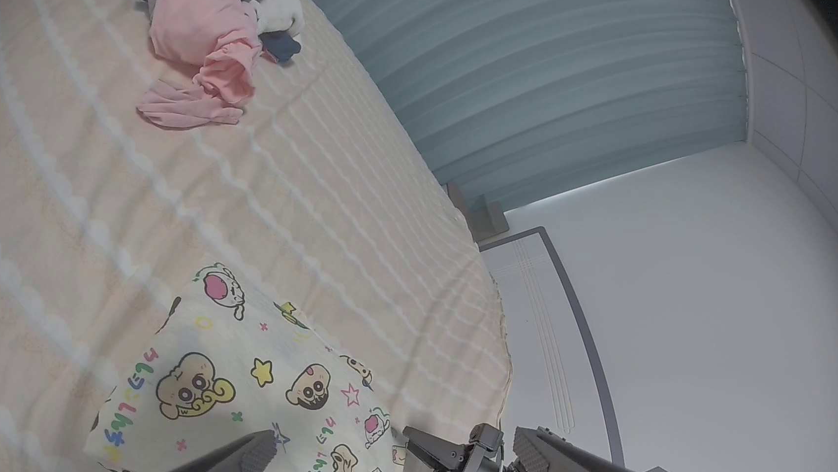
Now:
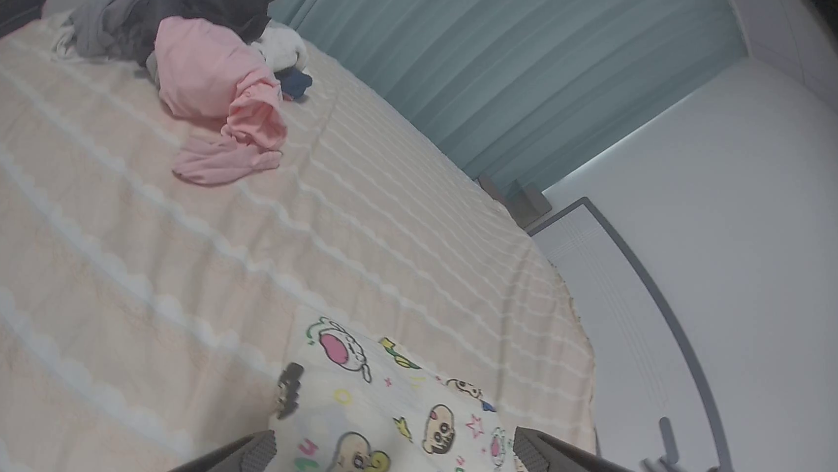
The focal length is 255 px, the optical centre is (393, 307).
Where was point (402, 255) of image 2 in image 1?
[335, 234]
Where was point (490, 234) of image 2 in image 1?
[439, 237]
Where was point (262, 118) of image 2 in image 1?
[232, 75]
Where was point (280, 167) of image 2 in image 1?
[239, 124]
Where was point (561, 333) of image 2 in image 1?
[482, 343]
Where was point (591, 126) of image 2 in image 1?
[567, 164]
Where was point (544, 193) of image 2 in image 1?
[506, 214]
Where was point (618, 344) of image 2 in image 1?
[538, 367]
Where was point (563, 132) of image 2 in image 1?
[539, 163]
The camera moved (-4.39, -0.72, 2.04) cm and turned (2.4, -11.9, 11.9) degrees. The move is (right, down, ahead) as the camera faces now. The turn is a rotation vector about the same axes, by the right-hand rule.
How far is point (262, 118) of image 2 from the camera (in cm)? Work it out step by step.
Match in image 1: (232, 75)
Lens distortion: too large to triangulate
Depth ≈ 23.6 cm
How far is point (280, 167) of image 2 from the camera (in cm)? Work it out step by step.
Match in image 1: (239, 124)
Lens distortion: too large to triangulate
Depth ≈ 29.4 cm
